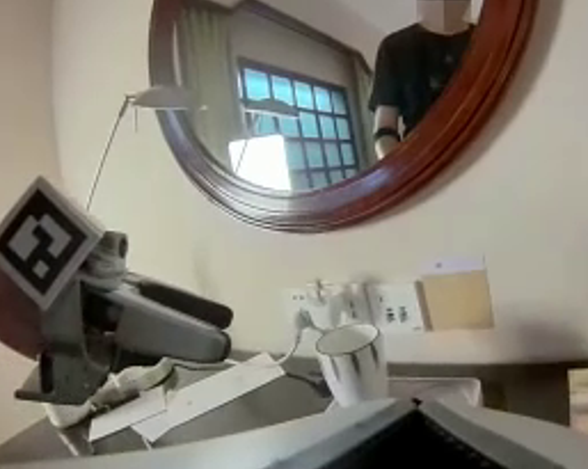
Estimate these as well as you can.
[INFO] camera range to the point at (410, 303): 50 centimeters
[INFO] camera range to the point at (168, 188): 85 centimeters
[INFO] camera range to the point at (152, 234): 95 centimeters
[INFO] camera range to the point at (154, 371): 75 centimeters
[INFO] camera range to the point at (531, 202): 36 centimeters
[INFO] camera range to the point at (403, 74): 43 centimeters
